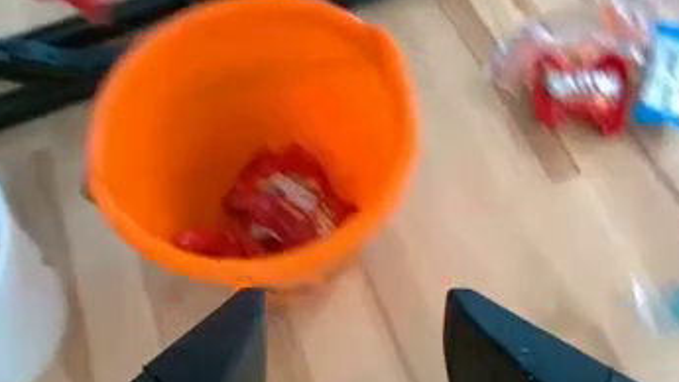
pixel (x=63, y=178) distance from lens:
46.7 centimetres
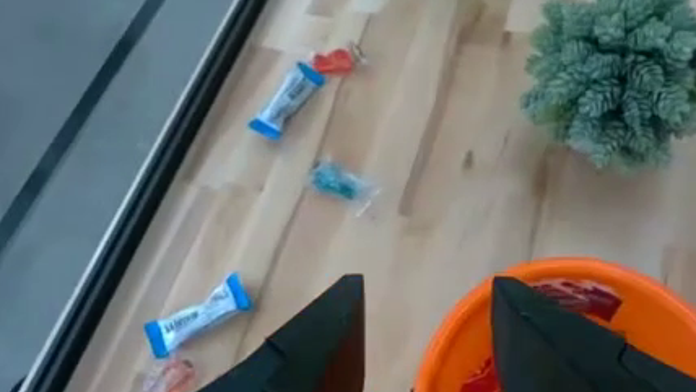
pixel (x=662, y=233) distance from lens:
40.8 centimetres
